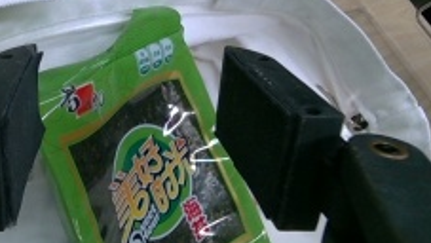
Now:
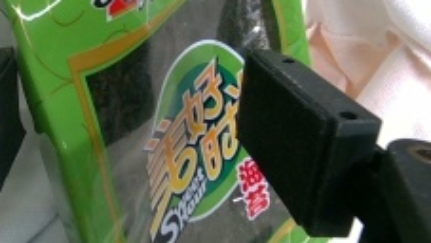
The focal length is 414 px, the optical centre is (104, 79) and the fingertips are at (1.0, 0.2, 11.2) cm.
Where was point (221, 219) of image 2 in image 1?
[174, 240]
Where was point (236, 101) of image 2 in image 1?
[172, 161]
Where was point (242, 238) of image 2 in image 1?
out of view
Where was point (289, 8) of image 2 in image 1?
[201, 101]
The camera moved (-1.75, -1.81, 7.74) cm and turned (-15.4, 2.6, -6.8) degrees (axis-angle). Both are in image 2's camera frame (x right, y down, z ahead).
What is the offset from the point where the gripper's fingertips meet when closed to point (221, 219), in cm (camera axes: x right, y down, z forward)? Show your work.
Match in image 1: (174, 240)
Lens distortion: small
Without the rotation = (174, 240) rotated by (15.4, -2.6, 6.8) degrees = (139, 127)
Parallax in y = 127 − 219 = -92 px
Pixels from centre = 127 − 79 = 48 px
Depth = (focal length × move down − pixels from centre × move ahead) ÷ parallax = (414 × (-1.81) − 48 × 7.74) ÷ (-92) = (-749.34 − 371.52) ÷ (-92) = -1120.86 ÷ (-92) = 12.2 cm
Right of the camera = (x − centre x) × depth ÷ focal length = (221 − 104) × 12.2 ÷ 414 = 3.4 cm
Down from the camera = (y − centre y) × depth ÷ focal length = (219 − 79) × 12.2 ÷ 414 = 4.1 cm
Offset = (right, down, depth) − fingertips = (3.4, 4.1, 12.2) − (1.0, 0.2, 11.2) = (2.4, 3.9, 1.0) cm
Between the fingers? no
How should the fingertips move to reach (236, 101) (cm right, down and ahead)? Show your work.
Match in image 1: (172, 161)
Lens distortion: small
Without the rotation = (172, 161) rotated by (15.4, -2.6, 6.8) degrees = (148, 55)
Parallax in x = 148 − 236 = -88 px
Pixels from centre = 148 − 104 = 44 px
Depth = (focal length × move right − pixels from centre × move ahead) ÷ parallax = (414 × (-1.75) − 44 × 7.74) ÷ (-88) = (-724.5 − 340.56) ÷ (-88) = -1065.06 ÷ (-88) = 12.1 cm
Right of the camera = (x − centre x) × depth ÷ focal length = (236 − 104) × 12.1 ÷ 414 = 3.9 cm
Down from the camera = (y − centre y) × depth ÷ focal length = (101 − 79) × 12.1 ÷ 414 = 0.6 cm
Offset = (right, down, depth) − fingertips = (3.9, 0.6, 12.1) − (1.0, 0.2, 11.2) = (2.9, 0.4, 0.9) cm
Between the fingers? maybe
